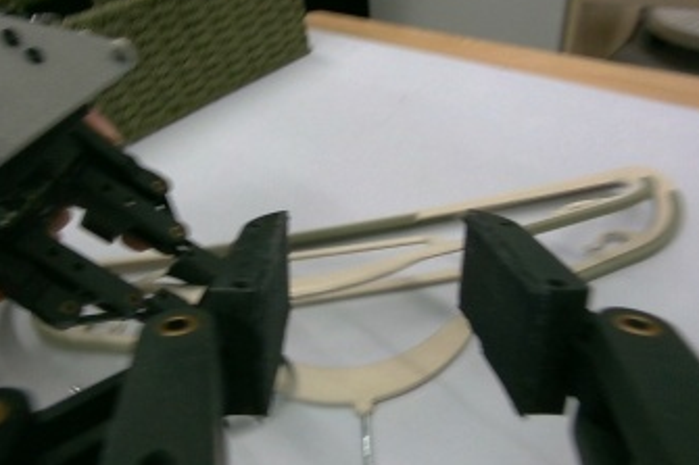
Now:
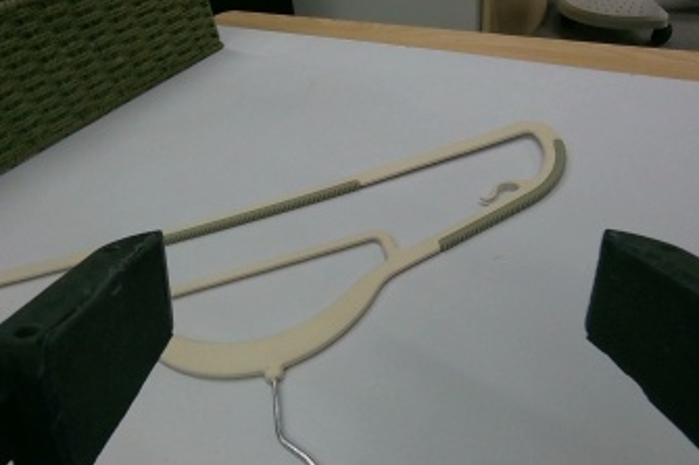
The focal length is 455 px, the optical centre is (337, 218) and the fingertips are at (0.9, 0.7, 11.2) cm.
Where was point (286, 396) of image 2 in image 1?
[375, 431]
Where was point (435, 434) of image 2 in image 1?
out of view
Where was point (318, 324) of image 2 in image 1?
[408, 360]
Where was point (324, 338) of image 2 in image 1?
[415, 377]
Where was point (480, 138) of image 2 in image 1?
[587, 180]
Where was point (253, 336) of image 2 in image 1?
[343, 363]
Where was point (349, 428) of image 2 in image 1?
out of view
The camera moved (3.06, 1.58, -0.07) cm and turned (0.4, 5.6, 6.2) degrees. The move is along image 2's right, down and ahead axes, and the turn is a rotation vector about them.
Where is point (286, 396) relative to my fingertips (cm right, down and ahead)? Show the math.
Match in image 1: (375, 431)
Lens distortion: small
With the camera's turn undone = (375, 431) rotated by (-0.4, -5.6, -6.2) degrees = (353, 431)
Disparity in x = 353 - 286 = 67 px
Pixels from centre = 353 - 337 = 16 px
Depth = (focal length × move right - pixels from centre × move ahead) / disparity = (455 × 3.06 - 16 × (-0.07)) / 67 = (1392.3 - (-1.12)) / 67 = 1393.42 / 67 = 20.8 cm
Right of the camera = (x - centre x) × depth / focal length = (286 - 337) × 20.8 / 455 = -2.3 cm
Down from the camera = (y - centre y) × depth / focal length = (396 - 218) × 20.8 / 455 = 8.1 cm
From the fingertips = (right, down, depth) - fingertips = (-2.3, 8.1, 20.8) - (0.9, 0.7, 11.2) = (-3.2, 7.4, 9.6) cm
Between the fingers? no
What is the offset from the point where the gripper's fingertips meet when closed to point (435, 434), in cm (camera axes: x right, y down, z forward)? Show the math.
Match in image 1: out of view, so can't triangulate
Depth by eye ≈ 17.7 cm
Right of the camera = (x - centre x) × depth / focal length = (435 - 337) × 17.7 / 455 = 3.8 cm
Down from the camera = (y - centre y) × depth / focal length = (434 - 218) × 17.7 / 455 = 8.4 cm
From the fingertips = (right, down, depth) - fingertips = (3.8, 8.4, 17.7) - (0.9, 0.7, 11.2) = (2.9, 7.7, 6.5) cm
Between the fingers? no
